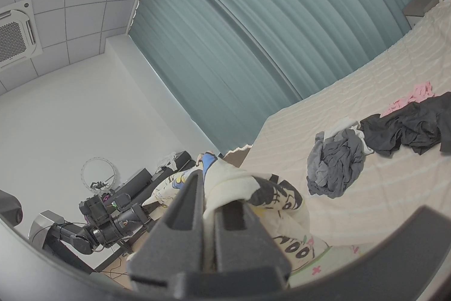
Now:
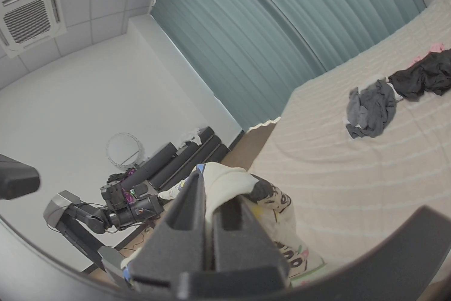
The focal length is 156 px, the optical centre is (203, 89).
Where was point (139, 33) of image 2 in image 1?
[116, 54]
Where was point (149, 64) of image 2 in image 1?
[126, 86]
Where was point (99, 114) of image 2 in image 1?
[74, 137]
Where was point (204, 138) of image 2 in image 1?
[179, 164]
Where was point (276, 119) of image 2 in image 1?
[252, 144]
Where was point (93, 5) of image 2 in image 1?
[68, 26]
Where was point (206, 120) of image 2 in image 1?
[182, 144]
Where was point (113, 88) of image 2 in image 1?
[88, 110]
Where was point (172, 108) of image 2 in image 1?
[148, 132]
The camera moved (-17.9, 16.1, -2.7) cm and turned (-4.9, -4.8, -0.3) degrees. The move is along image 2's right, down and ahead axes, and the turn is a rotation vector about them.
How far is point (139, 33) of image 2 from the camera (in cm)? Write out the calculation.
Match in image 1: (116, 54)
Lens distortion: too large to triangulate
Depth by eye ≈ 256.3 cm
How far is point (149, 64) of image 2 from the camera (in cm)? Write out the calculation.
Match in image 1: (126, 86)
Lens distortion: too large to triangulate
Depth by eye ≈ 272.6 cm
